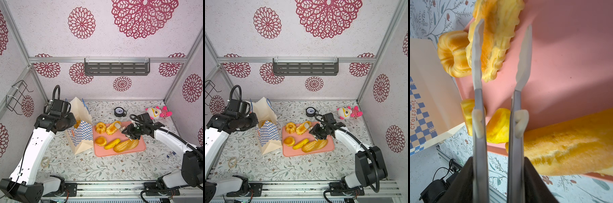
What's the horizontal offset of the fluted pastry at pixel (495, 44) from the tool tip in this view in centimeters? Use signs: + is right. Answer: -0.2
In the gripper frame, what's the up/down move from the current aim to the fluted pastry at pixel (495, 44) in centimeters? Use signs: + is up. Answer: 8.0
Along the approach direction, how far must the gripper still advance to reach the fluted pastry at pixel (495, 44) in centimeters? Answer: 11.4
